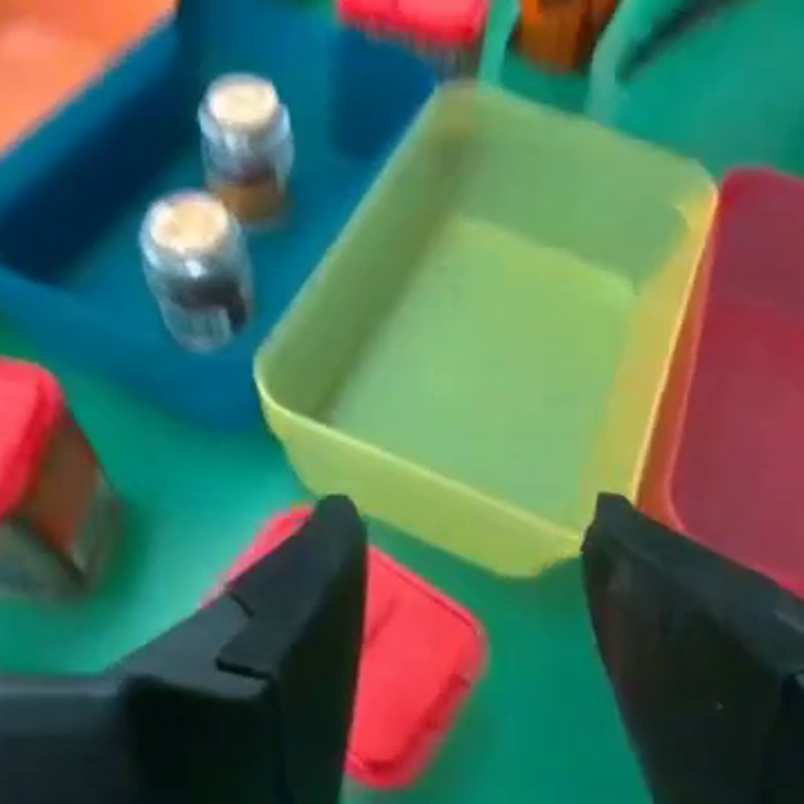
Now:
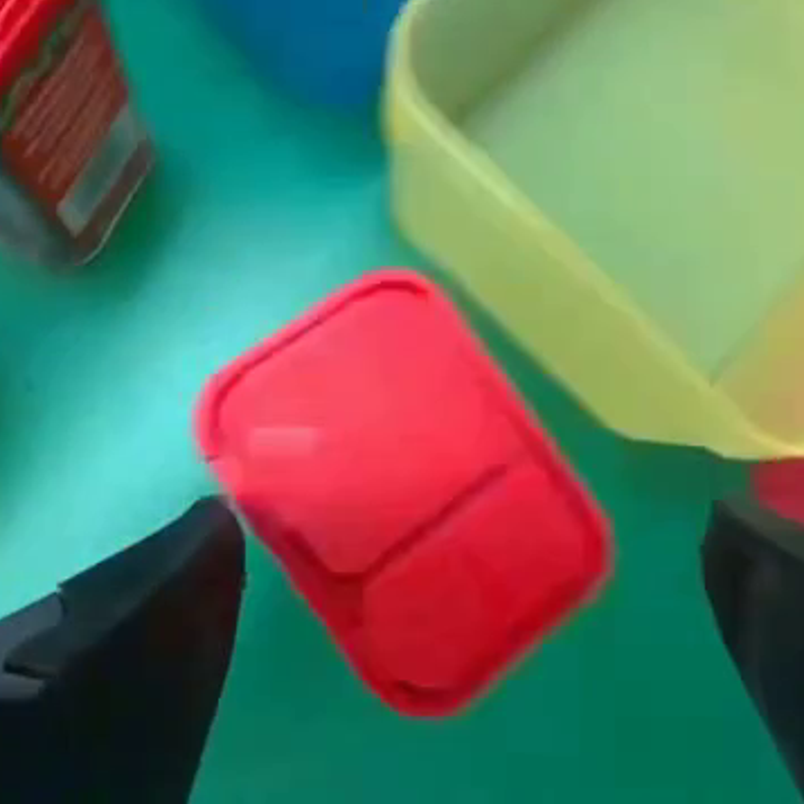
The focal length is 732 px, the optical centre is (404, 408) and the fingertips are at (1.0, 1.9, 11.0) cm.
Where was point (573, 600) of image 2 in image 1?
[473, 676]
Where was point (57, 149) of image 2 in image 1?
[64, 515]
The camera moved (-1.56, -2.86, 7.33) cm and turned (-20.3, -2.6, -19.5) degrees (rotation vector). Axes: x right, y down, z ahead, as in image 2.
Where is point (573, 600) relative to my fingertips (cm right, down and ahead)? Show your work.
In image 1: (473, 676)
Lens distortion: small
Corrected for the turn = (473, 676) rotated by (20.3, 2.6, 19.5) degrees = (455, 423)
Disparity in y = 423 - 600 = -177 px
Pixels from centre = 423 - 408 = 15 px
Depth = (focal length * move down - pixels from centre * move ahead) / disparity = (732 * (-2.86) - 15 * 7.33) / (-177) = (-2093.52 - 109.95) / (-177) = -2203.47 / (-177) = 12.4 cm
Right of the camera = (x - centre x) * depth / focal length = (573 - 404) * 12.4 / 732 = 2.9 cm
Down from the camera = (y - centre y) * depth / focal length = (600 - 408) * 12.4 / 732 = 3.3 cm
From the fingertips = (right, down, depth) - fingertips = (2.9, 3.3, 12.4) - (1.0, 1.9, 11.0) = (1.9, 1.4, 1.4) cm
Between the fingers? maybe
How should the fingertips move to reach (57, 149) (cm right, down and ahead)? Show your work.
In image 1: (64, 515)
Lens distortion: small
Corrected for the turn = (64, 515) rotated by (20.3, 2.6, 19.5) degrees = (119, 140)
Disparity in x = 119 - 57 = 62 px
Pixels from centre = 119 - 404 = -285 px
Depth = (focal length * move right - pixels from centre * move ahead) / disparity = (732 * (-1.56) - (-285) * 7.33) / 62 = (-1141.92 - (-2089.05)) / 62 = 947.13 / 62 = 15.3 cm
Right of the camera = (x - centre x) * depth / focal length = (57 - 404) * 15.3 / 732 = -7.3 cm
Down from the camera = (y - centre y) * depth / focal length = (149 - 408) * 15.3 / 732 = -5.4 cm
From the fingertips = (right, down, depth) - fingertips = (-7.3, -5.4, 15.3) - (1.0, 1.9, 11.0) = (-8.3, -7.3, 4.3) cm
Between the fingers? no
